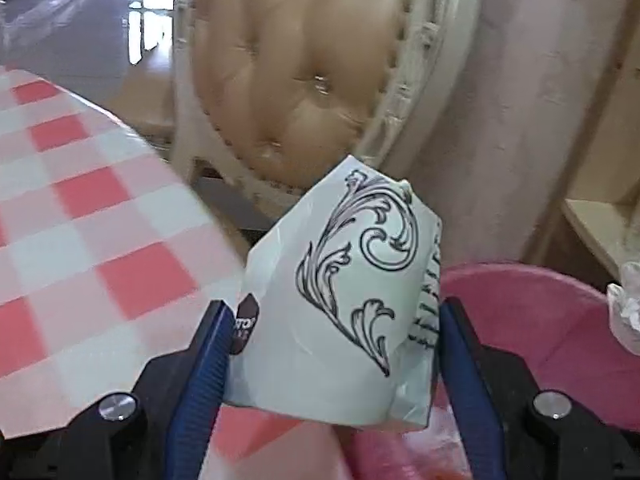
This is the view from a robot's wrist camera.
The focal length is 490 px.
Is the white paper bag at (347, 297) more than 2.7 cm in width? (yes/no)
yes
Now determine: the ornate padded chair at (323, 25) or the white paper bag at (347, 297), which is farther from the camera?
the ornate padded chair
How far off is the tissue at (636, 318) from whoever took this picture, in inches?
8.2 in
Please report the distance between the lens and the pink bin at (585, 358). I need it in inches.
14.4 in
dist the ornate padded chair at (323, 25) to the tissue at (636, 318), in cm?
43.7 cm
